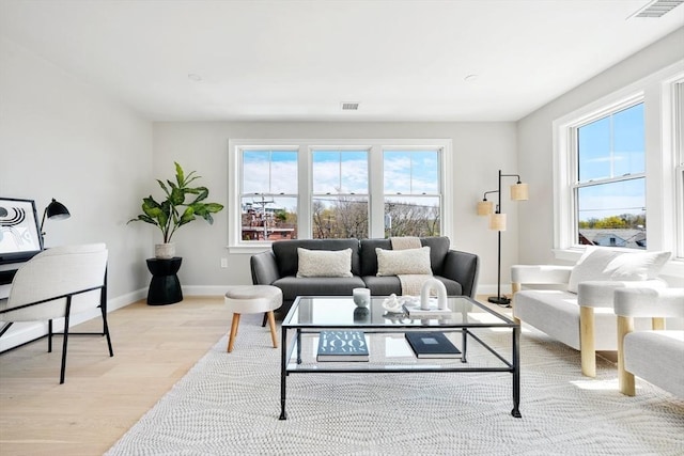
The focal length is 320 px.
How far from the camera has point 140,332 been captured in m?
2.90

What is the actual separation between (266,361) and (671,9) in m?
3.66

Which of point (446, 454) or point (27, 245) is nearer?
point (446, 454)

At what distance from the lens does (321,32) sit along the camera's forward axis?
2.41 metres

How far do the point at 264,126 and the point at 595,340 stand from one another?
4193 millimetres

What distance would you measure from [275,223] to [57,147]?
7.96 ft

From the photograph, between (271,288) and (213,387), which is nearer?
(213,387)

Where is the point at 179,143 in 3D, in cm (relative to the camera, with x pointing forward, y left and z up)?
(445, 226, 117)

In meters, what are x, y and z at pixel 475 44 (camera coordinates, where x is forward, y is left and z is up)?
(2.58, -1.07, 1.48)

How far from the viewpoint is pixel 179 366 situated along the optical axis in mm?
2211

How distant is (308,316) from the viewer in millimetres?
1847

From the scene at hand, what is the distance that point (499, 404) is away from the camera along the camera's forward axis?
171cm

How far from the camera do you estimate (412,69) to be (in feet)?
9.87

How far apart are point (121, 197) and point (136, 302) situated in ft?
4.38

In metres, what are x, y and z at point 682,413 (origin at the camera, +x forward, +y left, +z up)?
(1.62, -1.72, -0.94)

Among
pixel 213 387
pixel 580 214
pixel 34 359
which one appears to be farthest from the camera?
pixel 580 214

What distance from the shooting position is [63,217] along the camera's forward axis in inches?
101

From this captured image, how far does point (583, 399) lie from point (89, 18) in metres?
3.96

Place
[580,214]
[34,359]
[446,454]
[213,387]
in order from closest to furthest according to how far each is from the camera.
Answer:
[446,454]
[213,387]
[34,359]
[580,214]

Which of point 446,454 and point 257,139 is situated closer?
point 446,454

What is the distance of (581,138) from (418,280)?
2437mm

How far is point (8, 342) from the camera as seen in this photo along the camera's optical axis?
247 cm

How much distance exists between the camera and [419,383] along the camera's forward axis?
1.94 metres
